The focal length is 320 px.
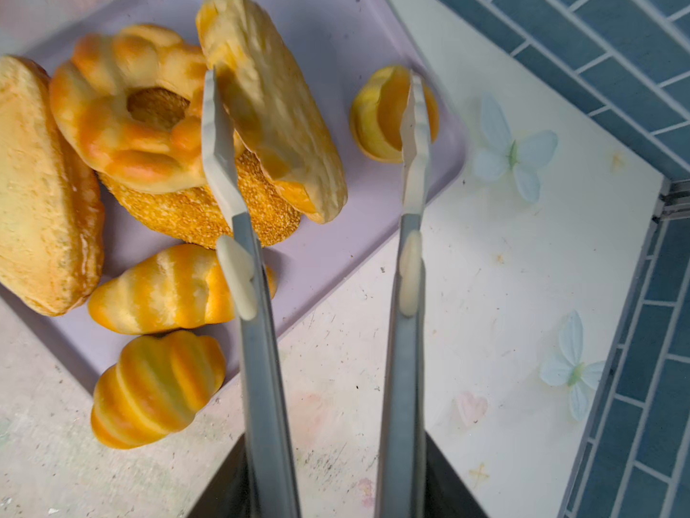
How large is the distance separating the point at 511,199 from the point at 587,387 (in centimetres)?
22.4

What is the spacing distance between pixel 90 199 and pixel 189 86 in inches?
3.85

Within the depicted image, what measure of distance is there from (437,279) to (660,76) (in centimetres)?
28.7

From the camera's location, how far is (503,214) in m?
0.356

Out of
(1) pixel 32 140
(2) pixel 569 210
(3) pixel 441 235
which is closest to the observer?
(1) pixel 32 140

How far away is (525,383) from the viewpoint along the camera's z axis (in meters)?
0.363

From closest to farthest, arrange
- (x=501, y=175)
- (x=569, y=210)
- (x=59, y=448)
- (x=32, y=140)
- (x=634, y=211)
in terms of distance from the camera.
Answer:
(x=32, y=140), (x=59, y=448), (x=501, y=175), (x=569, y=210), (x=634, y=211)

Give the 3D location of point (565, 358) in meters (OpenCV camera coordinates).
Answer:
(0.248, 0.105, 0.380)

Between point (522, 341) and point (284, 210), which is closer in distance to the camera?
point (284, 210)

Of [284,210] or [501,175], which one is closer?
[284,210]

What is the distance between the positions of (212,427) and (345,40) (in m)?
0.339

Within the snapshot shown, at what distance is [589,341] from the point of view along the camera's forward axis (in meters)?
0.391

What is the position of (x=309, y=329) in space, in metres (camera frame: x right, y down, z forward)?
(-0.032, 0.060, 0.291)

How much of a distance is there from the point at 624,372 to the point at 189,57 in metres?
0.587

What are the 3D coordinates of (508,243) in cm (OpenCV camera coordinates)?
(17.5, -1.5, 35.8)

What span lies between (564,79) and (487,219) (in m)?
0.175

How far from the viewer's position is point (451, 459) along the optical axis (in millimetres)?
334

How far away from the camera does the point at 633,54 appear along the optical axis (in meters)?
0.326

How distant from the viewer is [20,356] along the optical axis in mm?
227

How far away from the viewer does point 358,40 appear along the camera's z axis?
0.301m

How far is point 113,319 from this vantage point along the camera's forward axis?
21.9 cm

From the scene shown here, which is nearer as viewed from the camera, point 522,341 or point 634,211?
point 522,341

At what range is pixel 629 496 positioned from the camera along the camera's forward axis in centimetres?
38.9
